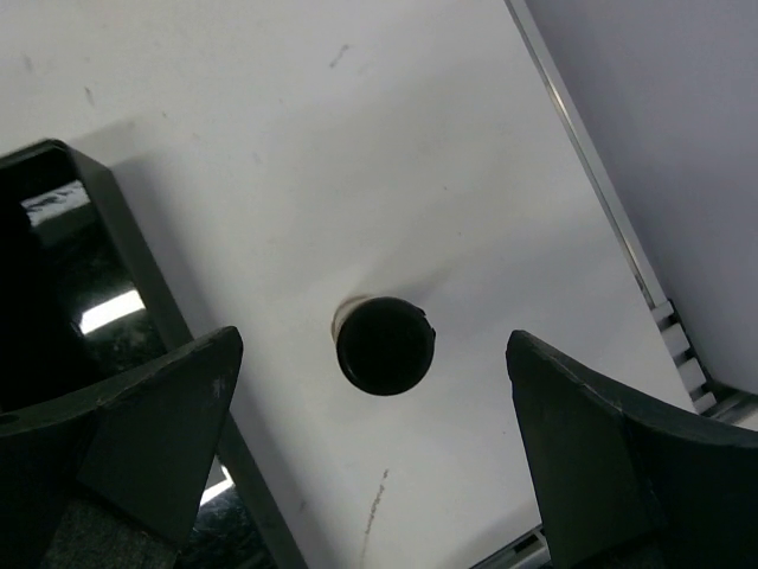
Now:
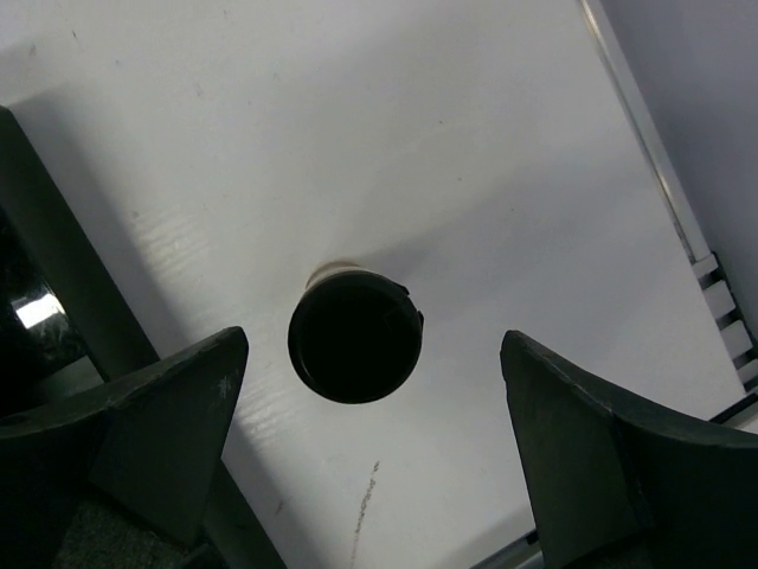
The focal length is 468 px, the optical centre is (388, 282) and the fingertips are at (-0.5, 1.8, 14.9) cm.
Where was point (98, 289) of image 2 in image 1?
[170, 312]
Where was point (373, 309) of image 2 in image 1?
[400, 324]
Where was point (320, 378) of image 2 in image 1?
[358, 373]
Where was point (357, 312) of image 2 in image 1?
[388, 325]
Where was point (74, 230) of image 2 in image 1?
[151, 265]
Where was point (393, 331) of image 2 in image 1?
[413, 341]
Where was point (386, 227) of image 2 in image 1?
[401, 270]
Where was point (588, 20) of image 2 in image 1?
[557, 102]
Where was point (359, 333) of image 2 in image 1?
[389, 341]
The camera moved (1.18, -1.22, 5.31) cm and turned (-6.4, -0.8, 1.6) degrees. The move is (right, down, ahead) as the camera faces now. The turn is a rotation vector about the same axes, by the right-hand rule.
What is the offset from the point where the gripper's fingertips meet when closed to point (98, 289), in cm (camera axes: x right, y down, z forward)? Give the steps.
Same point in image 1: (170, 312)
Lens distortion: small
With the camera's turn undone = (170, 312) rotated by (6.4, 0.8, -1.6) degrees = (178, 266)
Parallax in x = 178 - 98 = 80 px
Pixels from centre = 178 - 388 = -210 px
Depth = (focal length * move right - pixels from centre * move ahead) / parallax = (468 * 1.18 - (-210) * 5.31) / 80 = (552.24 - (-1115.1)) / 80 = 1667.34 / 80 = 20.8 cm
Right of the camera ≈ -13.0 cm
Down from the camera ≈ 0.4 cm
Offset = (right, down, depth) - fingertips = (-13.0, 0.4, 20.8) - (-0.5, 1.8, 14.9) = (-12.5, -1.4, 5.9) cm
Is that point where the fingertips would close? no
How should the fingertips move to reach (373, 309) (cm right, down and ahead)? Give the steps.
Same point in image 1: (400, 324)
Lens distortion: small
With the camera's turn undone = (400, 324) rotated by (6.4, 0.8, -1.6) degrees = (407, 271)
Parallax in y = 271 - 309 = -38 px
Pixels from centre = 271 - 282 = -11 px
Depth = (focal length * move down - pixels from centre * move ahead) / parallax = (468 * (-1.22) - (-11) * 5.31) / (-38) = (-570.96 - (-58.41)) / (-38) = -512.55 / (-38) = 13.5 cm
Right of the camera = (x - centre x) * depth / focal length = (373 - 388) * 13.5 / 468 = -0.4 cm
Down from the camera = (y - centre y) * depth / focal length = (309 - 282) * 13.5 / 468 = 0.8 cm
Offset = (right, down, depth) - fingertips = (-0.4, 0.8, 13.5) - (-0.5, 1.8, 14.9) = (0.1, -1.0, -1.4) cm
Is that point where the fingertips would close? maybe
